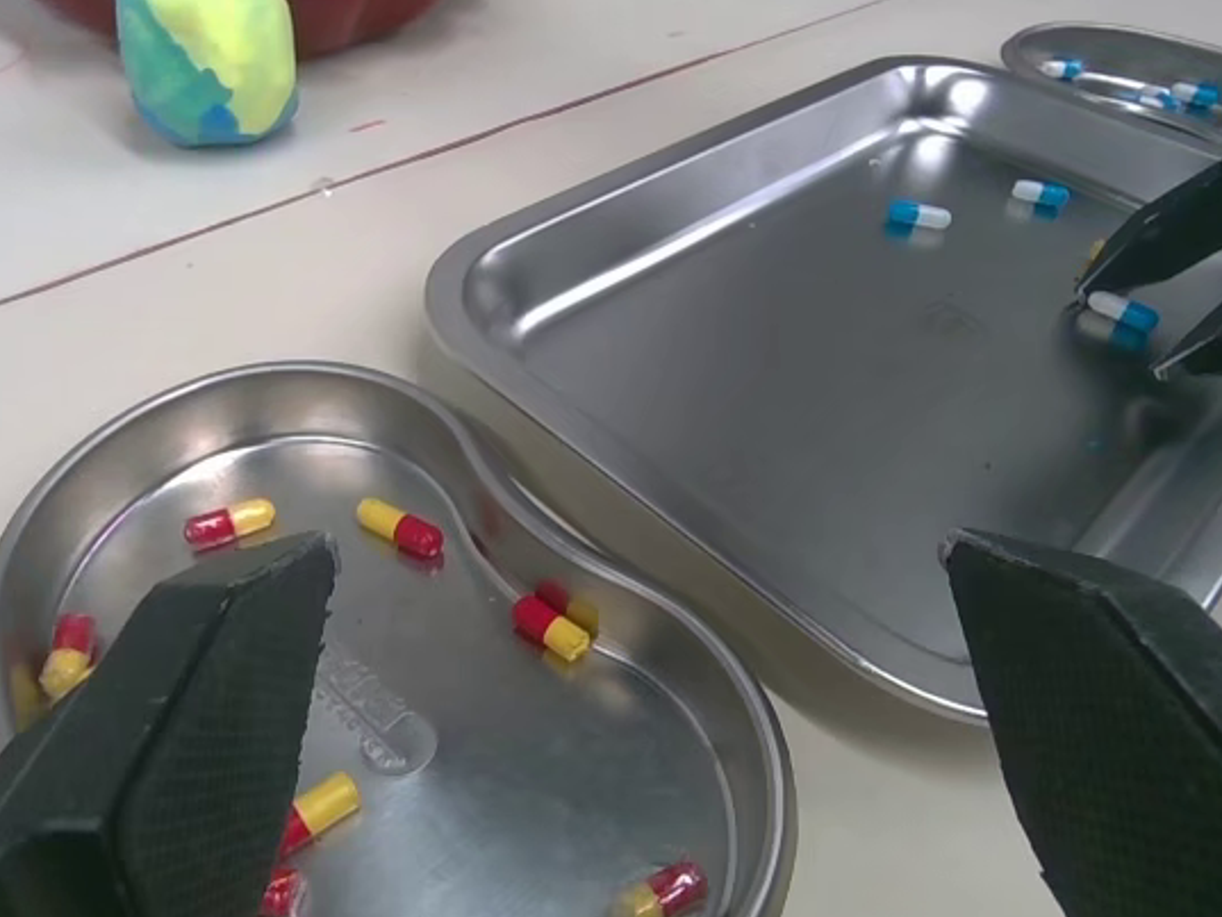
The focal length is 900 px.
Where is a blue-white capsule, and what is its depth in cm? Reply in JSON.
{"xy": [1050, 194], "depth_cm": 34.7}
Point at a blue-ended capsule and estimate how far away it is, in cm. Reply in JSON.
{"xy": [909, 215], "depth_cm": 33.3}
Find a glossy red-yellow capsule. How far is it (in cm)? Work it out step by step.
Pixel: (226, 524)
Edges: (184, 538), (273, 510)
Size in the image = sqrt((273 - 184)^2 + (538 - 510)^2) = 93 px
Actual size ≈ 2.1 cm
Distance from the camera = focal length * actual size / size in the image = 900 * 2.1 / 93 = 20.3 cm
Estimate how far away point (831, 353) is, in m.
0.277
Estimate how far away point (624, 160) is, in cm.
35.2
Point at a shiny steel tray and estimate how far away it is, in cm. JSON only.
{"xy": [822, 392], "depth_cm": 26.4}
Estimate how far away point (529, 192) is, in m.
0.331
